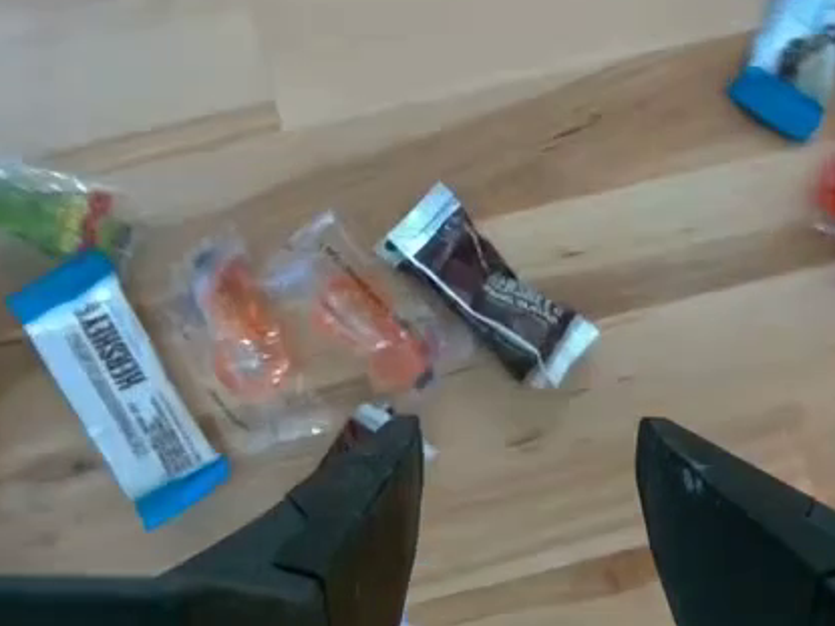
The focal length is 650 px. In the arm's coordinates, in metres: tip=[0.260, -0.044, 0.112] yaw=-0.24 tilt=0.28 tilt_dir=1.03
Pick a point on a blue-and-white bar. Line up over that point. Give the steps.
Blue-and-white bar: at (121, 381)
Going straight down, the gripper lands at: (477, 361)
Gap right in the image ≈ -0.119 m
Gap up in the image ≈ -0.003 m
Image right, in the arm's axes = (cos(yaw), sin(yaw)) = (cos(-0.24), sin(-0.24)) = (0.971, -0.238)
Image up, in the arm's axes = (-sin(yaw), cos(yaw)) = (0.238, 0.971)
Move = gap right × image right + gap up × image up = -0.119 × (0.971, -0.238) + (-0.003) × (0.238, 0.971) = (-0.116, 0.025) m
Goal = tip + move = (0.260, -0.044) + (-0.116, 0.025) = (0.144, -0.019) m
Distance to move = √((-0.116)² + 0.025²) = 0.119 m
Lined up already (within 0.02 m)? 0.119 ≥ 0.02, so no
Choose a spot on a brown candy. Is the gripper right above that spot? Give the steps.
Brown candy: at (493, 300)
Going straight down, the gripper lands at: (477, 361)
Gap right in the image ≈ 0.005 m
Gap up in the image ≈ 0.022 m
Image right, in the arm's axes = (cos(yaw), sin(yaw)) = (cos(-0.24), sin(-0.24)) = (0.971, -0.238)
Image up, in the arm's axes = (-sin(yaw), cos(yaw)) = (0.238, 0.971)
Move = gap right × image right + gap up × image up = 0.005 × (0.971, -0.238) + 0.022 × (0.238, 0.971) = (0.010, 0.020) m
Goal = tip + move = (0.260, -0.044) + (0.010, 0.020) = (0.270, -0.024) m
Distance to move = √(0.010² + 0.020²) = 0.022 m
Lined up (within 0.02 m)? 0.022 ≥ 0.02, so no
